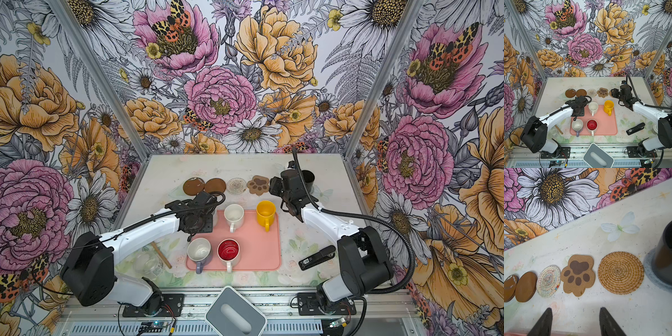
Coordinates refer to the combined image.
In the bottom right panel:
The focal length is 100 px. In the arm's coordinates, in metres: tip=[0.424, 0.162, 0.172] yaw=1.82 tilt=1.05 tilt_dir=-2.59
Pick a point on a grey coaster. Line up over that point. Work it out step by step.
Grey coaster: pixel (648, 264)
Spot straight below the gripper: (607, 314)
Offset right in the picture ≈ 0.110 m
Offset up in the picture ≈ 0.093 m
Picture right, in the arm's axes = (cos(yaw), sin(yaw)) = (cos(1.82), sin(1.82)) = (-0.247, 0.969)
Picture up, in the arm's axes = (-sin(yaw), cos(yaw)) = (-0.969, -0.247)
Move = offset right × picture right + offset up × picture up = 0.110 × (-0.247, 0.969) + 0.093 × (-0.969, -0.247) = (-0.117, 0.084) m
Goal = tip + move = (0.424, 0.162) + (-0.117, 0.084) = (0.307, 0.246) m
Distance to move = √((-0.117)² + 0.084²) = 0.144 m
Lined up to begin with (within 0.02 m)? 0.144 ≥ 0.02, so no
